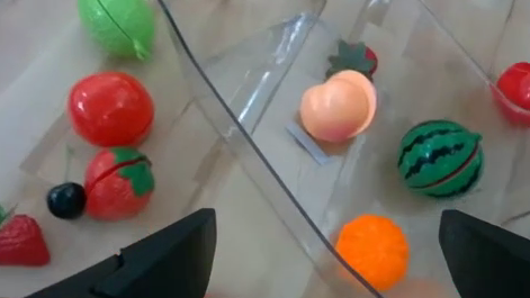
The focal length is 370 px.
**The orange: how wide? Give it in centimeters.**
A gripper closing on the orange needs an opening of about 5.0 cm.

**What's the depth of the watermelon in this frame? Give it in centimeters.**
The distance from the camera to the watermelon is 25.5 cm.

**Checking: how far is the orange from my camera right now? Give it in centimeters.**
The camera is separated from the orange by 24.1 cm.

